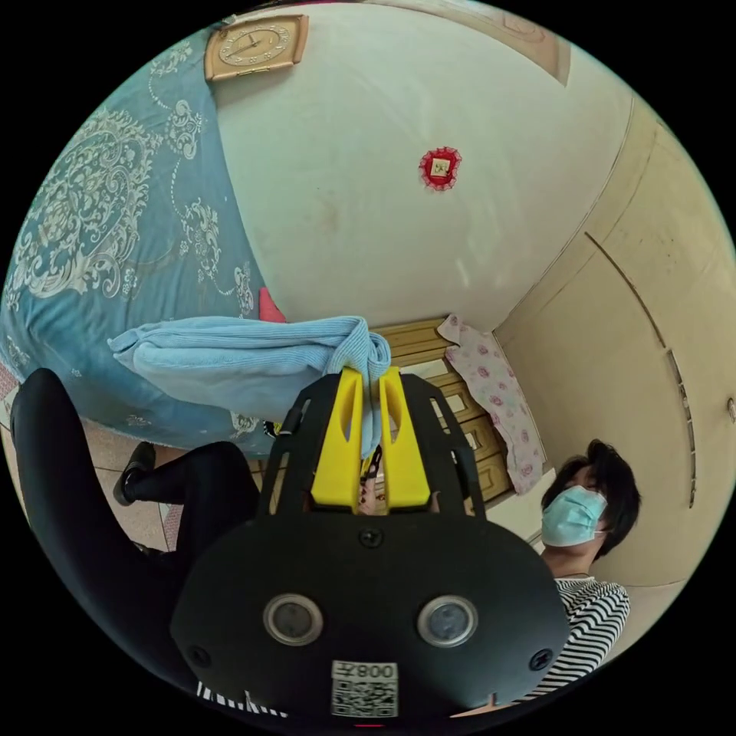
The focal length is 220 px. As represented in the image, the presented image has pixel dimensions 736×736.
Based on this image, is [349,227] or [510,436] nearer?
[349,227]

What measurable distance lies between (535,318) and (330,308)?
2.867m

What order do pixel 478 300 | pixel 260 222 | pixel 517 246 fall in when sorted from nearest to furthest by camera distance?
1. pixel 260 222
2. pixel 517 246
3. pixel 478 300

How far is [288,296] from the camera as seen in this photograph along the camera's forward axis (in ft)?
5.988

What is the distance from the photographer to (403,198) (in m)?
1.226

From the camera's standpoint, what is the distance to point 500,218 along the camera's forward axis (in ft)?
4.709

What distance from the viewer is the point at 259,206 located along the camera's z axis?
3.333ft

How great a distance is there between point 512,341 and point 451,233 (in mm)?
2355

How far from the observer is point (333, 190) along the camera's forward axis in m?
1.079

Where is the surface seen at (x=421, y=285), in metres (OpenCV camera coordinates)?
(0.521, -0.928, 2.143)

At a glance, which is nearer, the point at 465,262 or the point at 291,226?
the point at 291,226

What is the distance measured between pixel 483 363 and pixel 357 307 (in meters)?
1.653

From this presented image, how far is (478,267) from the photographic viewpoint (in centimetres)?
201.3

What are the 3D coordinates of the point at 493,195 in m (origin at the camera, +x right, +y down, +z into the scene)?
(0.989, -1.451, 1.221)

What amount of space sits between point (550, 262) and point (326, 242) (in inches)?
110.59

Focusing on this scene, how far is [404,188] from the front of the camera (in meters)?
1.158

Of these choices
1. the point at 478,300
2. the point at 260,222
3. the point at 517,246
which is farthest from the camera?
the point at 478,300

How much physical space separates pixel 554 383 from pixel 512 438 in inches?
46.56

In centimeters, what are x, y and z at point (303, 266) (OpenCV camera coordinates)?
(-55.9, -87.1, 158.4)

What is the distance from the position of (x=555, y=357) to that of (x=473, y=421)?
5.121ft

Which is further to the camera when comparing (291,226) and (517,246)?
(517,246)

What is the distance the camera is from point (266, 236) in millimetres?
1235

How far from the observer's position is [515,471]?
1909 millimetres
